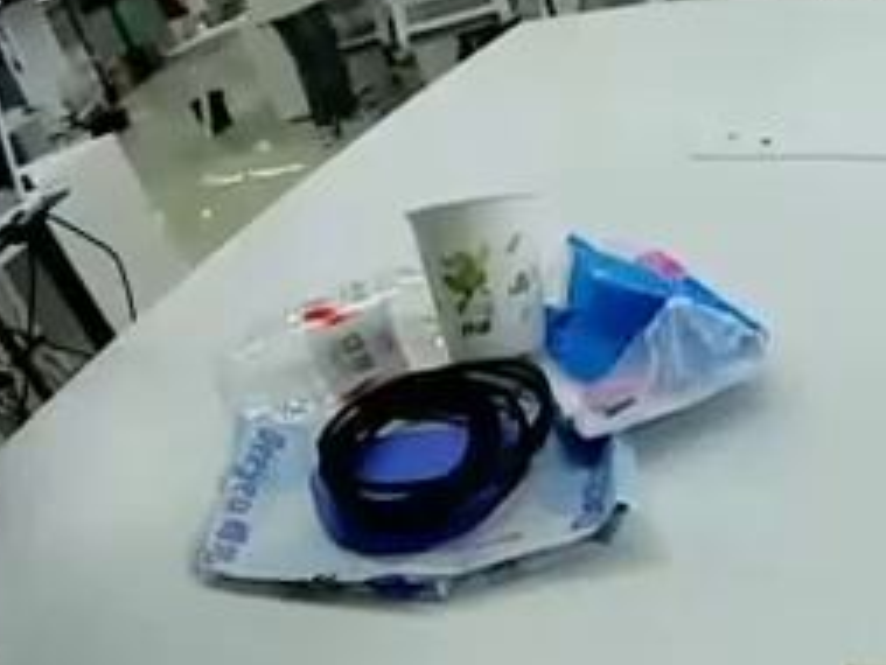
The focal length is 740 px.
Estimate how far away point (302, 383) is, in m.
0.432
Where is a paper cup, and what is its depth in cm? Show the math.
Pixel: (481, 243)
Opposite edges: (471, 202), (489, 359)
Size in the image = √((489 - 471)² + (359 - 202)²) = 158 px
Actual size ≈ 7.8 cm
Depth = focal length × actual size / size in the image = 740 × 7.8 / 158 = 36.5 cm
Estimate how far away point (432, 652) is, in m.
0.273
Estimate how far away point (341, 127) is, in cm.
372.0
